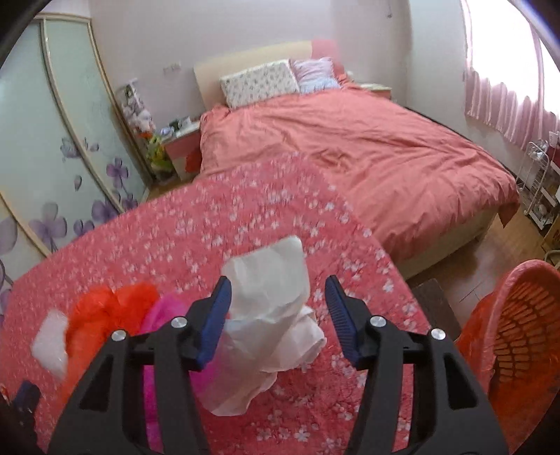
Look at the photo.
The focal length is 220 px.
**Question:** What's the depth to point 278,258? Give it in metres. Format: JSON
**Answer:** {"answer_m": 0.128}

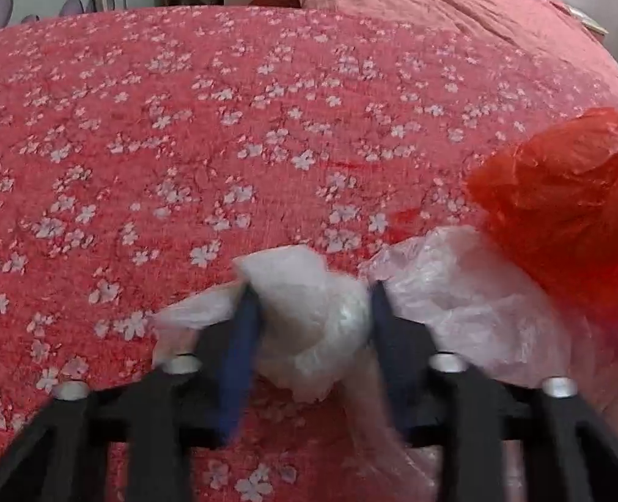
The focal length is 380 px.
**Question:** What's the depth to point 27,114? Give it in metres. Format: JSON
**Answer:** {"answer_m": 0.186}

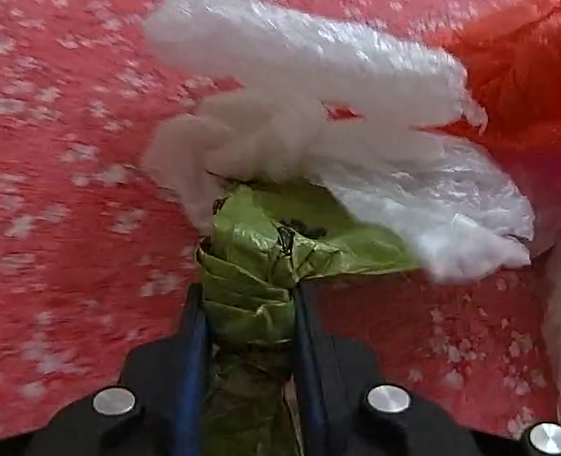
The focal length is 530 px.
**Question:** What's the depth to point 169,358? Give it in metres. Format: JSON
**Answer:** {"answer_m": 0.094}

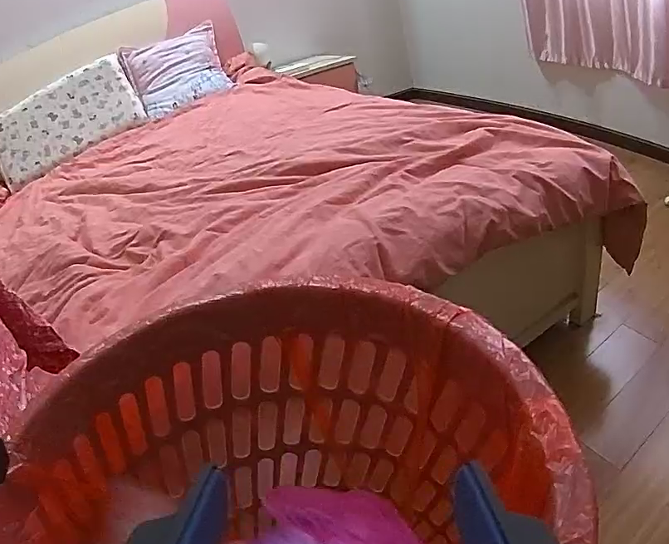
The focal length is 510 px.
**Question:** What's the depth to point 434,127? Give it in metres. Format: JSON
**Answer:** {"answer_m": 1.177}

